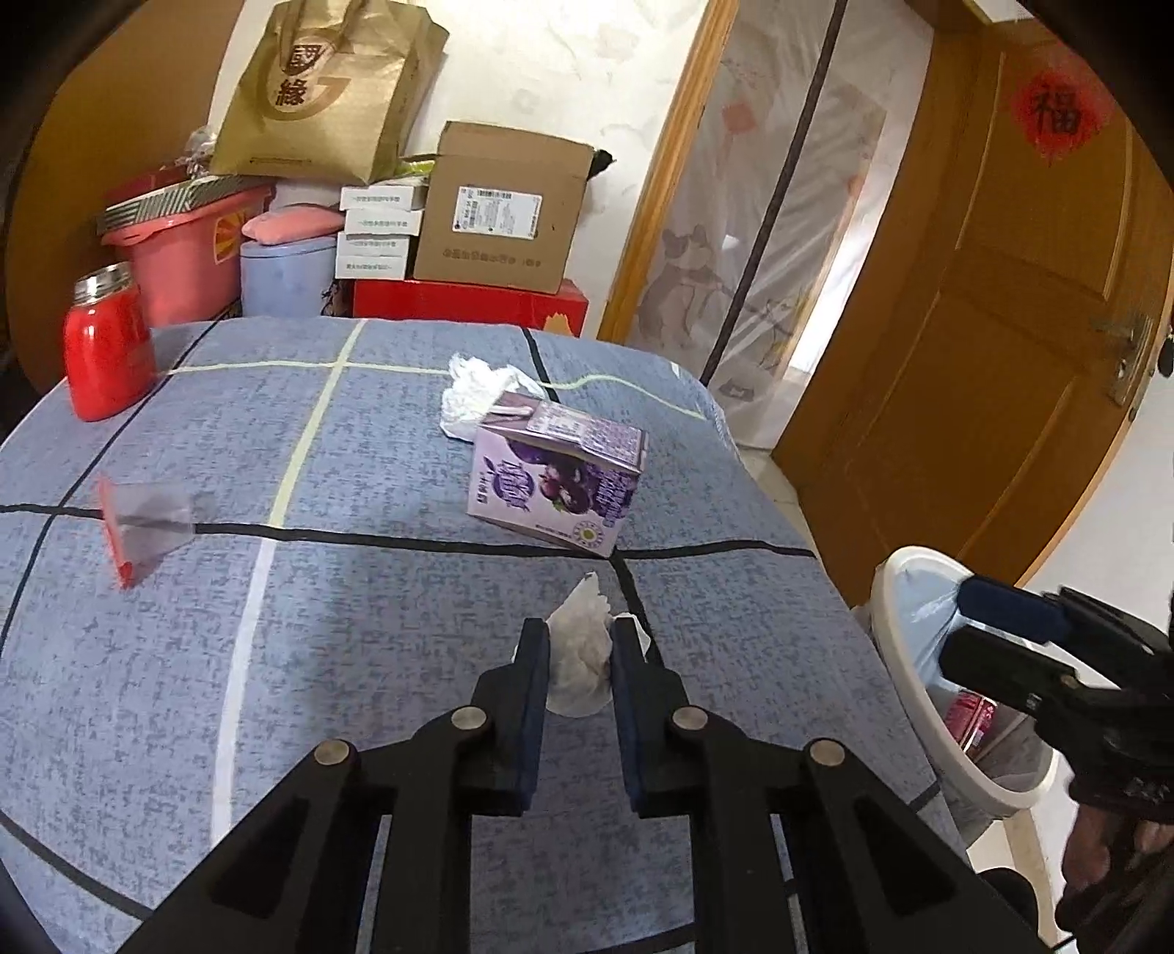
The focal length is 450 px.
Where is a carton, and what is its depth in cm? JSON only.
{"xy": [556, 472], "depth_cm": 18.6}
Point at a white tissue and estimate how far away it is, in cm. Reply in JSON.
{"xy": [580, 643], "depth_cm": 12.4}
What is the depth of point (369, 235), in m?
0.53
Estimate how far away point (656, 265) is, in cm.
107.1
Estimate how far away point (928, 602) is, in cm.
31.4
